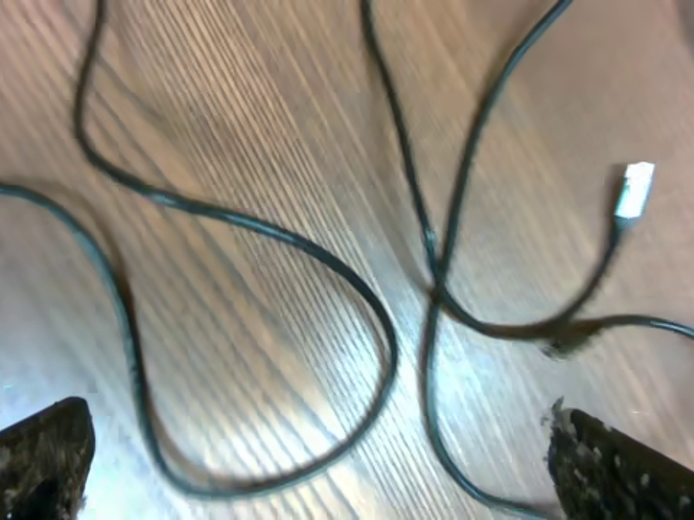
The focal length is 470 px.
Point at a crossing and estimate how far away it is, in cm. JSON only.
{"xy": [433, 289], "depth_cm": 22.7}
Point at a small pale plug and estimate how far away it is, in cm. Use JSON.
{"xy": [635, 188], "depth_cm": 23.8}
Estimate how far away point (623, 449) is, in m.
0.074
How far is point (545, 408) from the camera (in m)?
0.236
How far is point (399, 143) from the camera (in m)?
0.228
